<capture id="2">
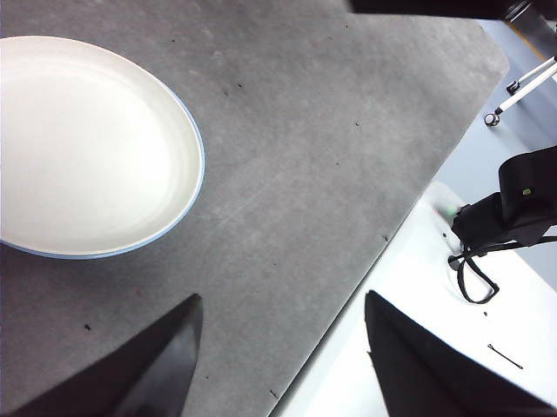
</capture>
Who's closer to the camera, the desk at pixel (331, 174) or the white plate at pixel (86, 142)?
the white plate

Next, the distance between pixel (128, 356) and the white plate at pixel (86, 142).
approximately 294 millimeters

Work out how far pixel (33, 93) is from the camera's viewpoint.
approximately 315 millimeters

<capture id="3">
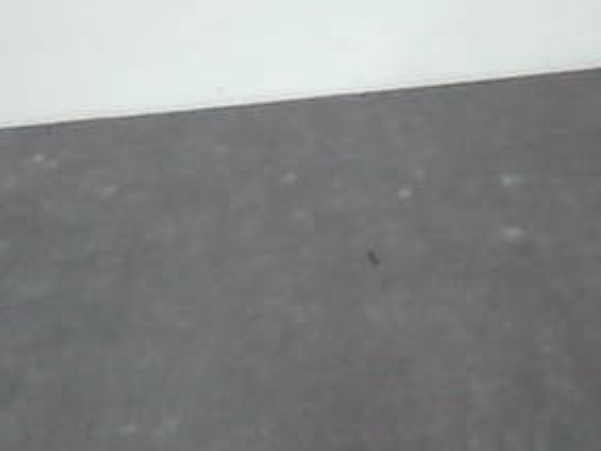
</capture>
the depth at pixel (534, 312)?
approximately 430 millimeters

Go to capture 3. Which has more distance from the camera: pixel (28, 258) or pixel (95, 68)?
pixel (95, 68)

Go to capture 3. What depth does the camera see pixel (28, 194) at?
approximately 616 millimeters

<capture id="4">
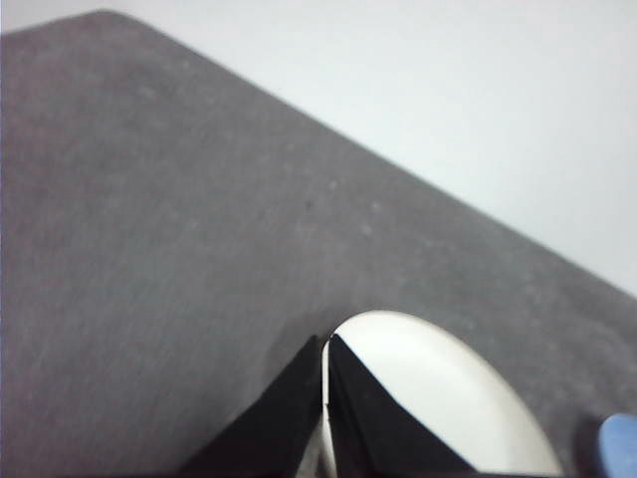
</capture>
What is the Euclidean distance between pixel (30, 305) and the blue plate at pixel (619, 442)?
approximately 517 millimeters

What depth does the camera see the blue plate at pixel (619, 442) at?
approximately 443 millimeters

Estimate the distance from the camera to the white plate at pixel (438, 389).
approximately 364 millimeters

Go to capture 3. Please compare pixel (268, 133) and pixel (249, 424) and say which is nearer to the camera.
pixel (249, 424)

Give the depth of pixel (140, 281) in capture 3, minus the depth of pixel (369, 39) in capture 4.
-143 millimeters

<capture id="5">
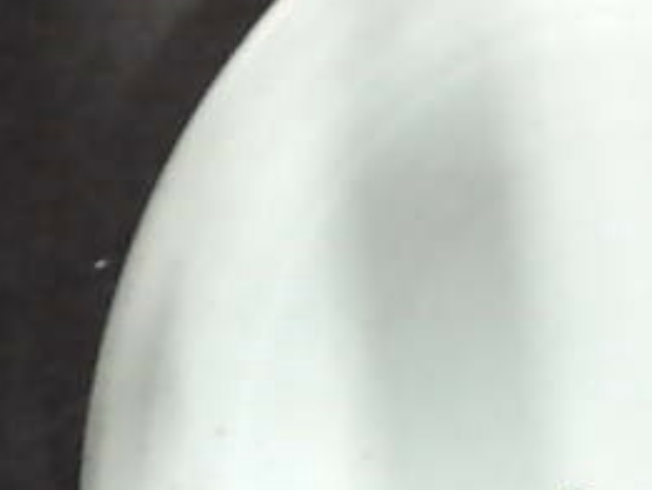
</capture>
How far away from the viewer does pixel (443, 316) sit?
approximately 172 millimeters

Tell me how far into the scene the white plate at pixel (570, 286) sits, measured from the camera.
approximately 181 millimeters

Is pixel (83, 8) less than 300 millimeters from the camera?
yes

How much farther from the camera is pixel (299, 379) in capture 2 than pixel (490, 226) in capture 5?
181 millimeters

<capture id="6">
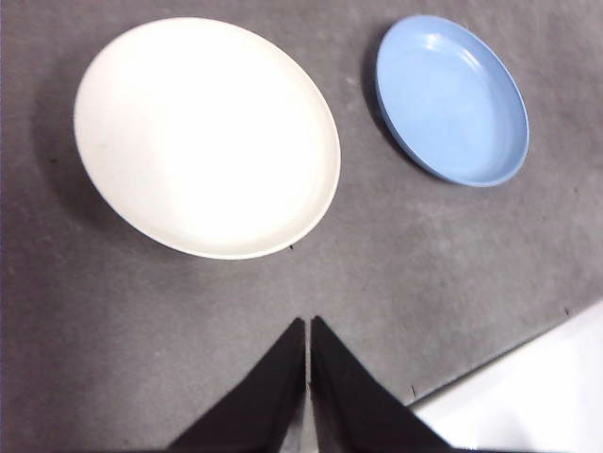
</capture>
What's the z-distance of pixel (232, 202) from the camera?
approximately 338 millimeters

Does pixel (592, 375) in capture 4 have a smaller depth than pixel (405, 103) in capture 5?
no

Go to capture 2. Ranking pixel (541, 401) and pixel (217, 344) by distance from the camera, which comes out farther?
pixel (217, 344)

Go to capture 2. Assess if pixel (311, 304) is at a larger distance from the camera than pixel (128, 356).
yes

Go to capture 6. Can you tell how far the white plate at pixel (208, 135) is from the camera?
approximately 347 millimeters

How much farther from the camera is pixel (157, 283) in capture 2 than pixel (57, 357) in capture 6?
65 millimeters

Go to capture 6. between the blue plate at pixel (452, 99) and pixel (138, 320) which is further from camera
the blue plate at pixel (452, 99)

